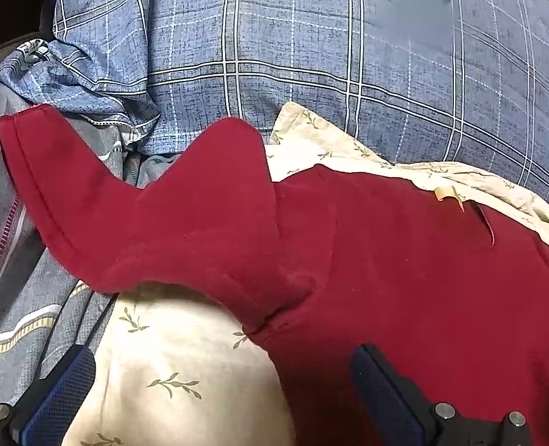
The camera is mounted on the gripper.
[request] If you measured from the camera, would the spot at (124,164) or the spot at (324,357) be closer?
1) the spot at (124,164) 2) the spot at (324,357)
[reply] 2) the spot at (324,357)
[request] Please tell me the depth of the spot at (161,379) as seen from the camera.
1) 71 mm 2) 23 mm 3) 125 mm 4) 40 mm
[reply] 3) 125 mm
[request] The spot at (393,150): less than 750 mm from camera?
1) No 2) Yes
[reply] 2) Yes
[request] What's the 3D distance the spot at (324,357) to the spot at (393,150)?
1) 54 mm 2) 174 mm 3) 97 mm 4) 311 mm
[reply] 4) 311 mm
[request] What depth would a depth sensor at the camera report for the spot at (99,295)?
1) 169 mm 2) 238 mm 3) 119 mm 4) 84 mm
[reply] 1) 169 mm
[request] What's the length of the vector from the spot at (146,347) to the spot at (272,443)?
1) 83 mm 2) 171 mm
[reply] 1) 83 mm
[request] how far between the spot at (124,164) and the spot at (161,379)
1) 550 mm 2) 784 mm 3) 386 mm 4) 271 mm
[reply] 4) 271 mm
